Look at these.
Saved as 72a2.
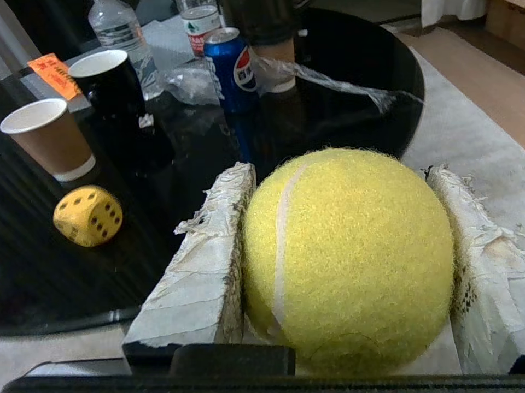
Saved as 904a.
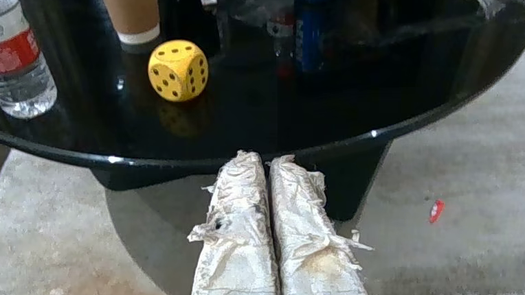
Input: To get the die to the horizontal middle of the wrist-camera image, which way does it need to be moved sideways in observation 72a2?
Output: right
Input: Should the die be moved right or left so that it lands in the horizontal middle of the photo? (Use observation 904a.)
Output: right
